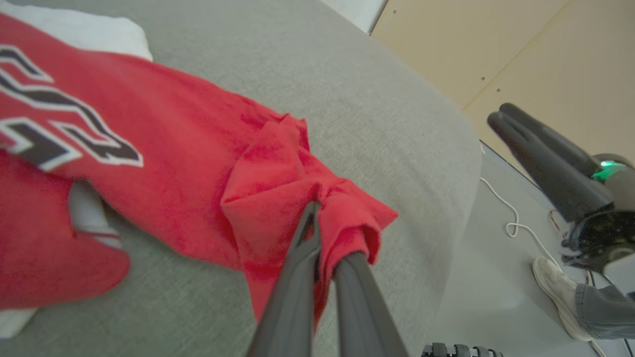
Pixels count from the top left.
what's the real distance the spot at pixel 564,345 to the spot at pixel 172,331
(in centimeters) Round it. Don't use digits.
one hundred four centimetres
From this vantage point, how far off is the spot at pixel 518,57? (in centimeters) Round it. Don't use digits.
eighty-seven centimetres
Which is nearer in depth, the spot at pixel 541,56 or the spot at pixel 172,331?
the spot at pixel 172,331
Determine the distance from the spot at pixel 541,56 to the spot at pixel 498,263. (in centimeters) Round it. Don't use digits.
seventy-five centimetres
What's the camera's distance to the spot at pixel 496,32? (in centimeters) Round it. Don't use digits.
eighty-five centimetres
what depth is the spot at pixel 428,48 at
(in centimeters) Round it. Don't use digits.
ninety-nine centimetres
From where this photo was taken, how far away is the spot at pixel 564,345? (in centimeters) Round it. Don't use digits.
sixty-seven centimetres
